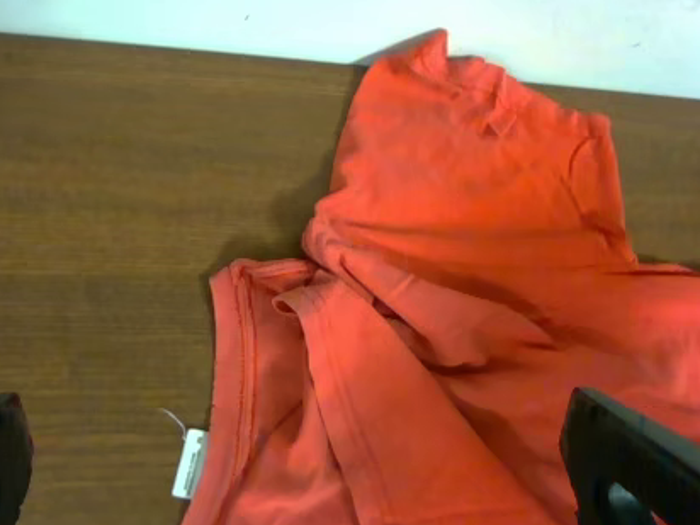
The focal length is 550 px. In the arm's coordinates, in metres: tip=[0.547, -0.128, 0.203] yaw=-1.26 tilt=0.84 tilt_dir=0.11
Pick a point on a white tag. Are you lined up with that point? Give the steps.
White tag: pixel (187, 462)
Going straight down, the gripper lands at: (215, 430)
Error right in the picture ≈ -0.012 m
Error up in the picture ≈ -0.015 m
Picture right, in the arm's axes = (cos(yaw), sin(yaw)) = (cos(-1.26), sin(-1.26)) = (0.306, -0.952)
Picture up, in the arm's axes = (-sin(yaw), cos(yaw)) = (0.952, 0.306)
Move = error right × picture right + error up × picture up = -0.012 × (0.306, -0.952) + (-0.015) × (0.952, 0.306) = (-0.018, 0.007) m
Goal = tip + move = (0.547, -0.128) + (-0.018, 0.007) = (0.529, -0.121) m
Length of the move = √((-0.018)² + 0.007²) = 0.019 m
Lined up (within 0.02 m)? 0.019 < 0.02, so yes
